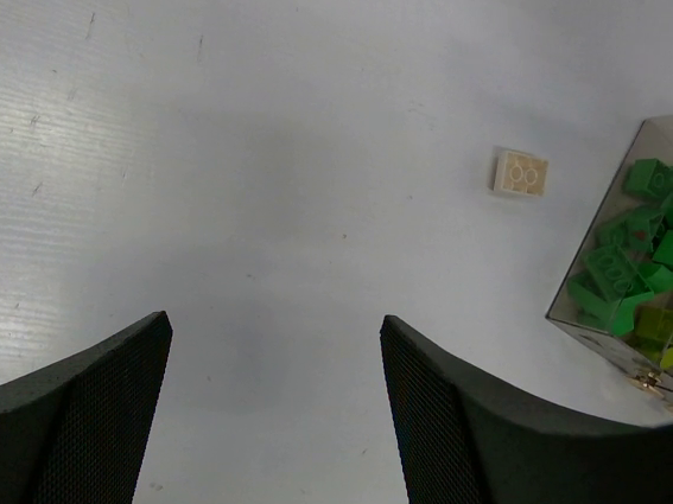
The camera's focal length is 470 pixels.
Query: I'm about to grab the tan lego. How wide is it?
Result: about 3.3 cm
